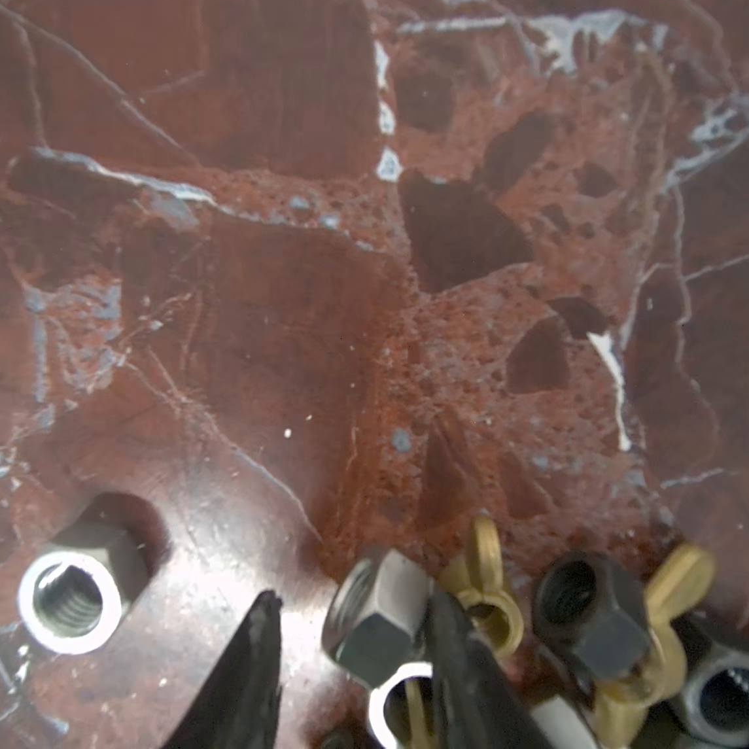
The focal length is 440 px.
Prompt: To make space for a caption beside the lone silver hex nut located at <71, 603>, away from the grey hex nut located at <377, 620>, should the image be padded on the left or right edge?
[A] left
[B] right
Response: [A]

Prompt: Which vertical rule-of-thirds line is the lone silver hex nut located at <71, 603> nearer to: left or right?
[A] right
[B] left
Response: [B]

